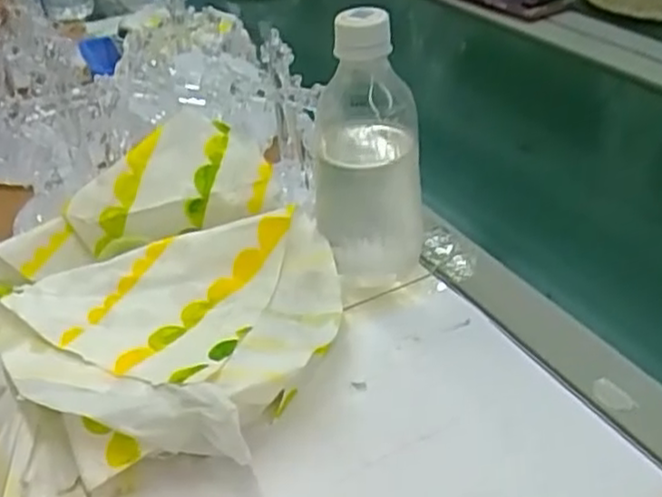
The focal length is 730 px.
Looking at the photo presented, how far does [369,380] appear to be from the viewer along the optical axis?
0.42 metres

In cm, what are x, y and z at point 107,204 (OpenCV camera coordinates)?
(-15.6, -3.1, 50.6)

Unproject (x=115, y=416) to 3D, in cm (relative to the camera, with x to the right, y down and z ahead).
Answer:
(-10.5, 8.2, 35.5)

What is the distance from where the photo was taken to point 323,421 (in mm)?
398

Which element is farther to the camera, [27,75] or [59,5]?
[59,5]

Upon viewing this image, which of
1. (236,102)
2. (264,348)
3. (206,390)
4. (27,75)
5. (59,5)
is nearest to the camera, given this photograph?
(206,390)

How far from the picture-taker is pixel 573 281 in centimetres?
54.5

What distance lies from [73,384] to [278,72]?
266 mm

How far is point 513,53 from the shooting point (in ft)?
3.08

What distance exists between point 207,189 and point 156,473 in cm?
20.6

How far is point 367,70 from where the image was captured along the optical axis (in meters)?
0.41

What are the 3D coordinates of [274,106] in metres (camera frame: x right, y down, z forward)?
(-0.043, -0.107, 0.549)

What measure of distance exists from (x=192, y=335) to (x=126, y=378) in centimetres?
4.6

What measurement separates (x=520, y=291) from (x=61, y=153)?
380 millimetres

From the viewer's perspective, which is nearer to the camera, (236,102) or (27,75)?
(236,102)

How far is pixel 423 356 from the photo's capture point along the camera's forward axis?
43.3 cm

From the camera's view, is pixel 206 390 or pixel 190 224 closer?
pixel 206 390

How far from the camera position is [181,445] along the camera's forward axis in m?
0.36

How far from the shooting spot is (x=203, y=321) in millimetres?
422

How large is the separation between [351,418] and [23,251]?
25.7 centimetres

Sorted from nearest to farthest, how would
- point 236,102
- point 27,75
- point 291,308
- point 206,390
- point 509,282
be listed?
point 206,390 → point 291,308 → point 509,282 → point 236,102 → point 27,75

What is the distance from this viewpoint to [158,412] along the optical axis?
0.35m

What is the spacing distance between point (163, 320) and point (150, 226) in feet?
0.28
